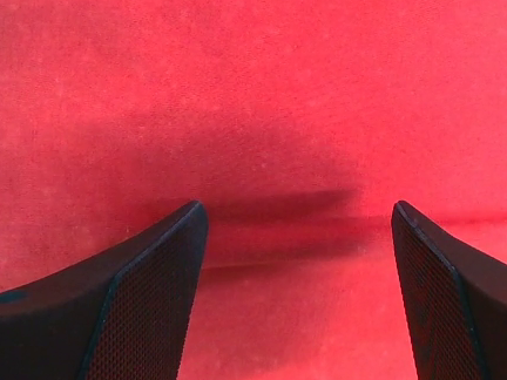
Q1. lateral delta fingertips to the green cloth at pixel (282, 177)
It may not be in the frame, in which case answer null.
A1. null

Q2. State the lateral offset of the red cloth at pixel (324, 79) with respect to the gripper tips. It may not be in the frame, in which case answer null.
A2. Looks like 10 mm to the right.

